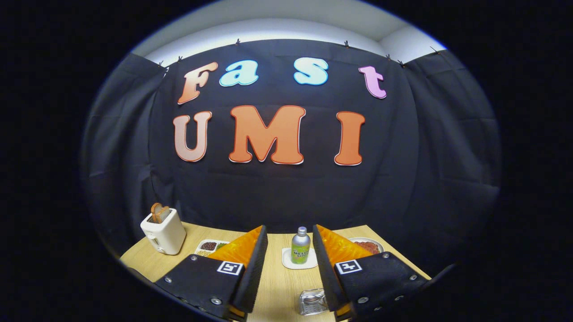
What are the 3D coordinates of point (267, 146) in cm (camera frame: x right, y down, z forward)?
(-10.4, -11.0, 65.7)

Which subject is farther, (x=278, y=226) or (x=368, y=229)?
(x=278, y=226)

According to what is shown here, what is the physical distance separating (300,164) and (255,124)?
30.0 centimetres

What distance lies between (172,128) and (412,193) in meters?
1.560

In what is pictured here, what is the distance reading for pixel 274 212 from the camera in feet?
2.360

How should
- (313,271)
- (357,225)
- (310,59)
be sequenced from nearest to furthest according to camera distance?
(313,271) < (310,59) < (357,225)

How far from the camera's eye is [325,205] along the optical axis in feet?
2.342

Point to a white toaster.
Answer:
[163, 232]

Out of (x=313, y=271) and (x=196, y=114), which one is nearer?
(x=313, y=271)

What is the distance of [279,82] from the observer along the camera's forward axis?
614 millimetres

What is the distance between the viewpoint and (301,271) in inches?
14.84

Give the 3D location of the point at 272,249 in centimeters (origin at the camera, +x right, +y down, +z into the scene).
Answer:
(-7.0, 39.0, 51.1)

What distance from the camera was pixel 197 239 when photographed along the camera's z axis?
498mm

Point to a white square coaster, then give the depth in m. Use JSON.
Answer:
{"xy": [288, 260], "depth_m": 0.433}

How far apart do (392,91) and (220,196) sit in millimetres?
1240

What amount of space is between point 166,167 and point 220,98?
1.963ft

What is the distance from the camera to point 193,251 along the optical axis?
400 mm

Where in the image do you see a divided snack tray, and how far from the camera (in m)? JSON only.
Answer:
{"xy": [208, 246], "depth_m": 0.452}

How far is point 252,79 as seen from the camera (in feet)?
2.024

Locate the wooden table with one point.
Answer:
[277, 277]

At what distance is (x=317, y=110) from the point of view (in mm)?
633
